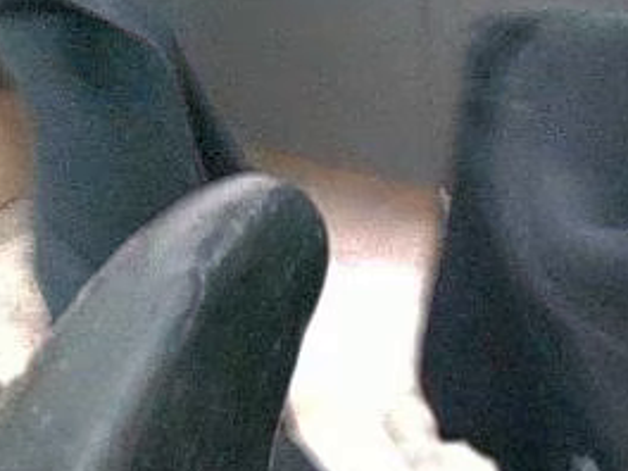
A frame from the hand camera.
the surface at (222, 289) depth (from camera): 7.7 centimetres.
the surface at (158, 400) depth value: 6.7 centimetres.
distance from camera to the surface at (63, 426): 6.5 centimetres.
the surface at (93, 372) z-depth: 6.9 centimetres.
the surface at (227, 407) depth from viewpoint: 7.6 centimetres.
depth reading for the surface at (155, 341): 7.0 centimetres.
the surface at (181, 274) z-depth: 7.6 centimetres.
